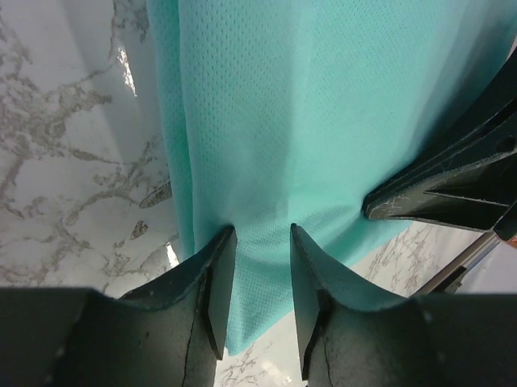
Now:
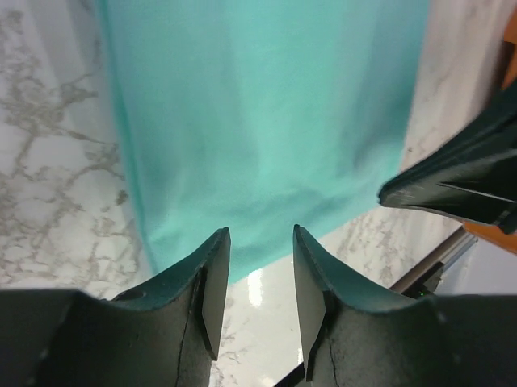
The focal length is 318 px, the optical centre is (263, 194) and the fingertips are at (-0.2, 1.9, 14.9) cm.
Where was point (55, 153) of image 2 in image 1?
[53, 180]
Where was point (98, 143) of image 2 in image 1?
[110, 164]
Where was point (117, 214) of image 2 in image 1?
[133, 248]
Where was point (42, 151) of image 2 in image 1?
[35, 179]
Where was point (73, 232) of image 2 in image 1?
[77, 275]
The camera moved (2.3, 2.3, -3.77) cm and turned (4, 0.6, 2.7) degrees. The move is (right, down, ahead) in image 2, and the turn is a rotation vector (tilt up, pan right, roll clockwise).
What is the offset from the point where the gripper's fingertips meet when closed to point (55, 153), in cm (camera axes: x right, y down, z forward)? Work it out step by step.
In image 1: (53, 180)
Lens distortion: small
Without the rotation = (53, 180) rotated by (-4, -0.6, -2.7) degrees = (48, 212)
Parallax in y = 212 − 153 = 59 px
Pixels from centre = 212 − 194 = 18 px
Depth = (focal length × move down − pixels from centre × move ahead) ÷ parallax = (318 × 2.3 − 18 × (-3.77)) ÷ 59 = (731.4 − (-67.86)) ÷ 59 = 799.26 ÷ 59 = 13.5 cm
Right of the camera = (x − centre x) × depth ÷ focal length = (55 − 263) × 13.5 ÷ 318 = -8.8 cm
Down from the camera = (y − centre y) × depth ÷ focal length = (153 − 194) × 13.5 ÷ 318 = -1.7 cm
From the fingertips = (right, down, depth) − fingertips = (-8.8, -1.7, 13.5) − (-0.2, 1.9, 14.9) = (-8.6, -3.6, -1.4) cm
Would the fingertips close on that exact spot? no
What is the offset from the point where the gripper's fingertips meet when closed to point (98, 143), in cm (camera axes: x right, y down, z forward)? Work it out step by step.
In image 1: (110, 164)
Lens distortion: small
Without the rotation = (110, 164) rotated by (-4, -0.6, -2.7) degrees = (106, 194)
Parallax in y = 194 − 143 = 51 px
Pixels from centre = 194 − 194 = 0 px
Depth = (focal length × move down − pixels from centre × move ahead) ÷ parallax = (318 × 2.3 − 0 × (-3.77)) ÷ 51 = (731.4 − 0) ÷ 51 = 731.4 ÷ 51 = 14.3 cm
Right of the camera = (x − centre x) × depth ÷ focal length = (98 − 263) × 14.3 ÷ 318 = -7.4 cm
Down from the camera = (y − centre y) × depth ÷ focal length = (143 − 194) × 14.3 ÷ 318 = -2.3 cm
From the fingertips = (right, down, depth) − fingertips = (-7.4, -2.3, 14.3) − (-0.2, 1.9, 14.9) = (-7.2, -4.2, -0.6) cm
Would the fingertips close on that exact spot? no
